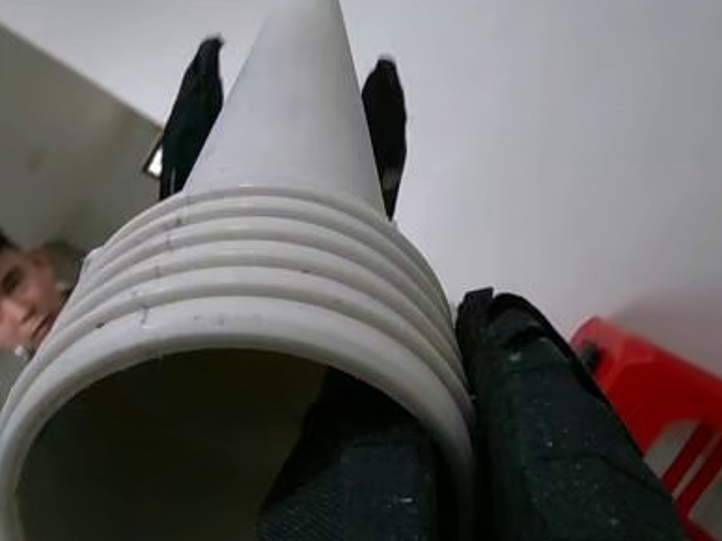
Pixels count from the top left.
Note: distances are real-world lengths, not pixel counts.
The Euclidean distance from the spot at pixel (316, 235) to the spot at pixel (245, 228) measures 7 mm.
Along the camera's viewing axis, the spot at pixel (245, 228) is 75 mm out.
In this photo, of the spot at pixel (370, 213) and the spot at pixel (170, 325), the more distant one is the spot at pixel (370, 213).
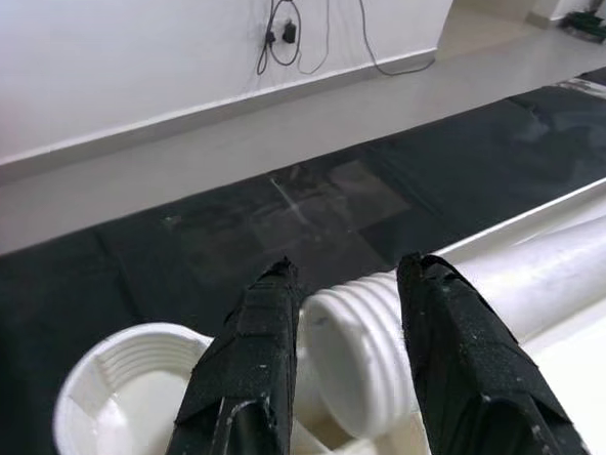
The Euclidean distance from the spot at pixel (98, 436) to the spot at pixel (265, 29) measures 1457 mm.
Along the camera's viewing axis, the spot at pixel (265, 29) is 1407 mm out.
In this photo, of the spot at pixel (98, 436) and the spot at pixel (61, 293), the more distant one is the spot at pixel (61, 293).
